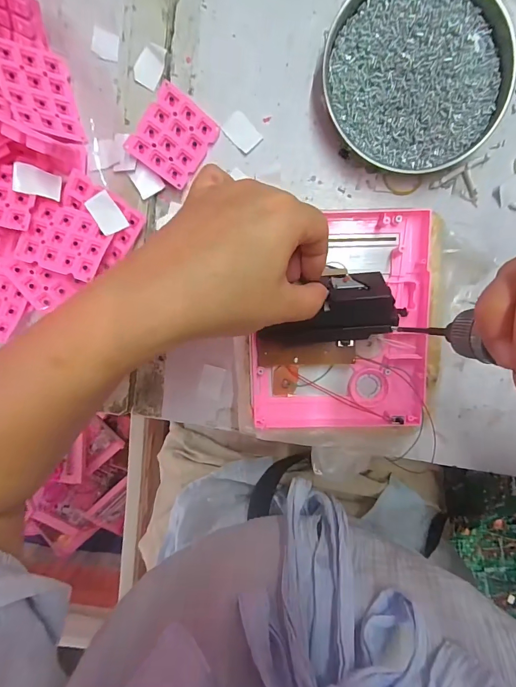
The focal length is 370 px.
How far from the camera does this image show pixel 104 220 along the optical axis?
0.951ft

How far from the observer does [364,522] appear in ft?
1.16

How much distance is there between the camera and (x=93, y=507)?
837 millimetres

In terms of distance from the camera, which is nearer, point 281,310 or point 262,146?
point 281,310

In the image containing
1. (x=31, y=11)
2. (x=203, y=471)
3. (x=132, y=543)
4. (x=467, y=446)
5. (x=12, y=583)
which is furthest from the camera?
(x=132, y=543)

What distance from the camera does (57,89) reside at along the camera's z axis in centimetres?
29.5

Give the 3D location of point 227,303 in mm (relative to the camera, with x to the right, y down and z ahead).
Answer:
(-15, -19, 183)

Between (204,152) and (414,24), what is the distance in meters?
0.18

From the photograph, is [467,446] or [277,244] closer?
[277,244]

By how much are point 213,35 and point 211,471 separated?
0.39 metres

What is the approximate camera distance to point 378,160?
11.49 inches

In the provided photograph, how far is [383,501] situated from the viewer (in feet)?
1.22

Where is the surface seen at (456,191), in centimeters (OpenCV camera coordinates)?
(16.3, -12.4, 30.1)

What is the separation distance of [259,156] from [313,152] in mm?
44

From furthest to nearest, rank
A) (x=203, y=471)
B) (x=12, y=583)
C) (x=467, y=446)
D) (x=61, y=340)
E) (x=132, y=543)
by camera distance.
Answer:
(x=132, y=543)
(x=203, y=471)
(x=467, y=446)
(x=12, y=583)
(x=61, y=340)

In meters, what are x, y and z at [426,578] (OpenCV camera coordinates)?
(0.119, 0.166, 0.248)

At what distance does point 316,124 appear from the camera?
0.997ft

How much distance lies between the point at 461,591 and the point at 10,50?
0.49 metres

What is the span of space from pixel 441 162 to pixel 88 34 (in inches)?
11.20

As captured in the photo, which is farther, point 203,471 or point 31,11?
point 203,471

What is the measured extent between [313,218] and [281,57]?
7.14 inches

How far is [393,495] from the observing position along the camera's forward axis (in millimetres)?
383

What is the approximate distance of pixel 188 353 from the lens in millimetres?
331
